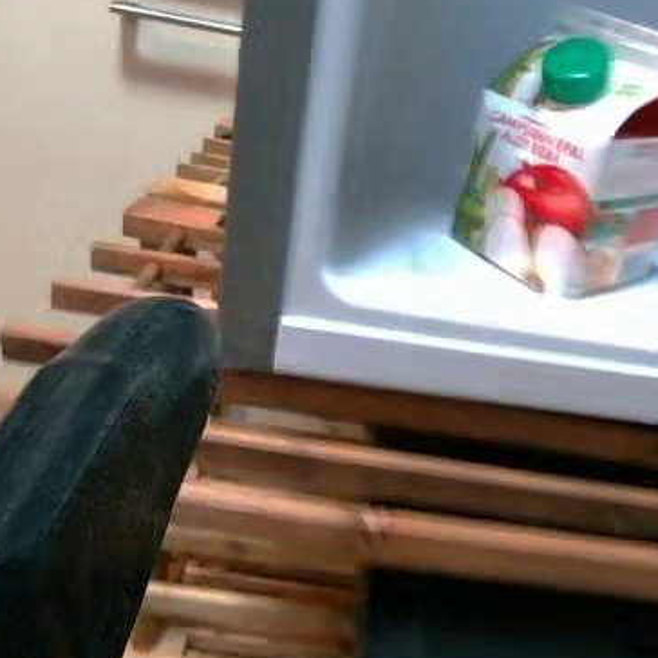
Q: I need the width of the green cap near 577,64.
A: approx. 26 mm
Q: Could you estimate how far the green cap near 577,64 is from the camera?
A: approx. 285 mm
